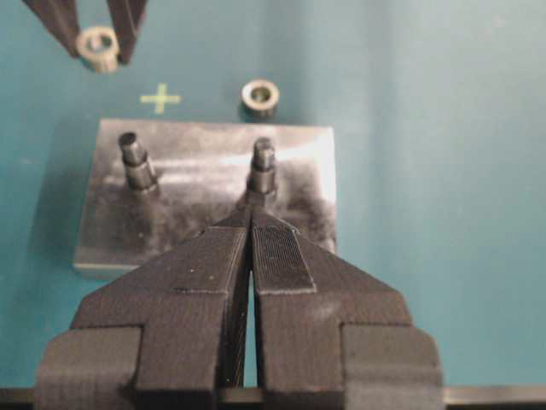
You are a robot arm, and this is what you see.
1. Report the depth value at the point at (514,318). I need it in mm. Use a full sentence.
The distance from the camera to the point at (514,318) is 319 millimetres.
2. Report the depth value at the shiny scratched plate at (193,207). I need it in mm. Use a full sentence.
The distance from the camera to the shiny scratched plate at (193,207) is 321 millimetres.
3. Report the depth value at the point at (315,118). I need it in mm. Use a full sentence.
The distance from the camera to the point at (315,118) is 380 millimetres.
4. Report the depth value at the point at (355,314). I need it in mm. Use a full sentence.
The distance from the camera to the point at (355,314) is 82 millimetres.
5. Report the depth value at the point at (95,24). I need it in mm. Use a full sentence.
The distance from the camera to the point at (95,24) is 414 millimetres.
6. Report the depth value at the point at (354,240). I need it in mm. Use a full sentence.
The distance from the camera to the point at (354,240) is 338 millimetres.
